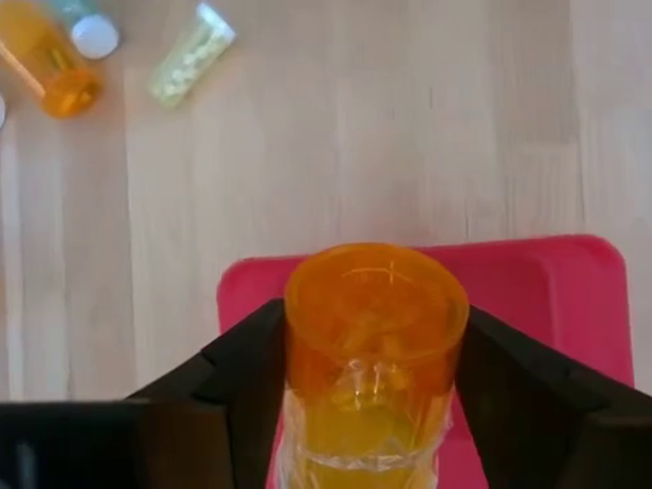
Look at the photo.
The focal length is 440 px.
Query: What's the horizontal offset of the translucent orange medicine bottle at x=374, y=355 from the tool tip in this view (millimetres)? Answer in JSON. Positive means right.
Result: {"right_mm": -2}
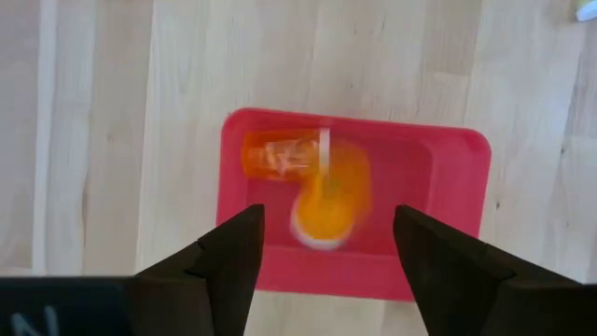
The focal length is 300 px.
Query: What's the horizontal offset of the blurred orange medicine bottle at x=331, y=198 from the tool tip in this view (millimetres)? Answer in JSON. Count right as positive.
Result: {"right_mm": 17}
